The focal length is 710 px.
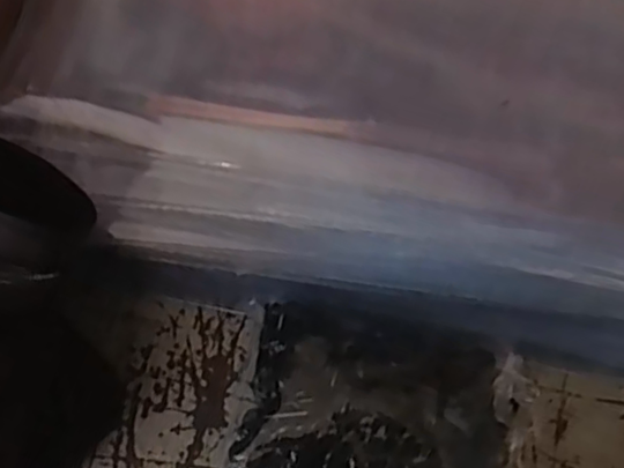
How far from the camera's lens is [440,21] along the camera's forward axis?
0.291 meters

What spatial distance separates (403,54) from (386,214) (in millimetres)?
65

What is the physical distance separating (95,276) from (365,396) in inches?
4.83

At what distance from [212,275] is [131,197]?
55mm

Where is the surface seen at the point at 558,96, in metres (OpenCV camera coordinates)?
(0.092, -0.049, 0.278)

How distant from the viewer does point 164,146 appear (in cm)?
26.7

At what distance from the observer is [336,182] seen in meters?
0.261

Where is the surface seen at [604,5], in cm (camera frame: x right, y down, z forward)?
(11.2, -8.5, 29.3)

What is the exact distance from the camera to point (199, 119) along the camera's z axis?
0.270m

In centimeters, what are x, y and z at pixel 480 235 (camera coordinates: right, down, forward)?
(6.0, 0.2, 26.0)

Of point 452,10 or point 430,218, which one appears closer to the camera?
point 430,218

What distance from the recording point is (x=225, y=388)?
281 millimetres

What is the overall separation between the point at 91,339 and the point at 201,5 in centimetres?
13.9

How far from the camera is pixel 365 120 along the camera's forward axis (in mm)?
271

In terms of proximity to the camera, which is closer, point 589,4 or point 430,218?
point 430,218

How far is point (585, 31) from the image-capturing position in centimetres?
28.8

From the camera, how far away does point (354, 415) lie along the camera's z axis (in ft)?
0.814

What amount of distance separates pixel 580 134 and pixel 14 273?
0.200m

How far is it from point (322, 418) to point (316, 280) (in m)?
0.055

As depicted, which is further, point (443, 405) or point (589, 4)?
point (589, 4)

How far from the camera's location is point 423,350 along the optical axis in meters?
0.266
